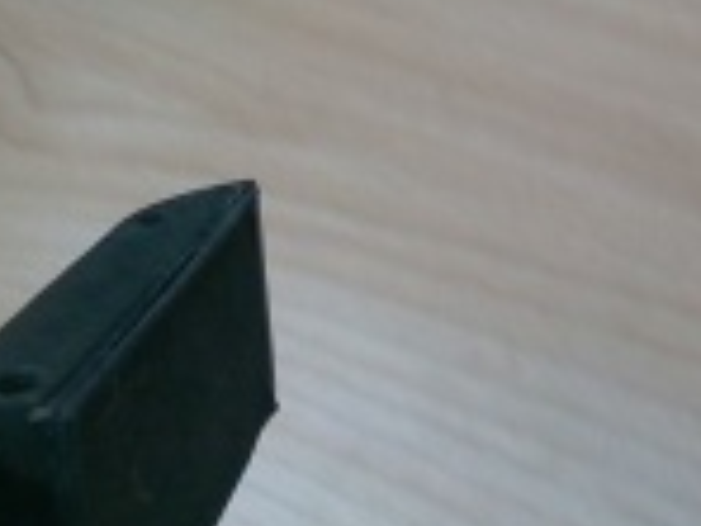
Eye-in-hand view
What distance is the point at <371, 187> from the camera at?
21.2 centimeters

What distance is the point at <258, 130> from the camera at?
23.1 centimeters

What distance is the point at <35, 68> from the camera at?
26.5 centimeters

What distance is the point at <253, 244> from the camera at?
9.7 centimeters

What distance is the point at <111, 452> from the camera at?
7.4 centimeters

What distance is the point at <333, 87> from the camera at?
23.3 centimeters

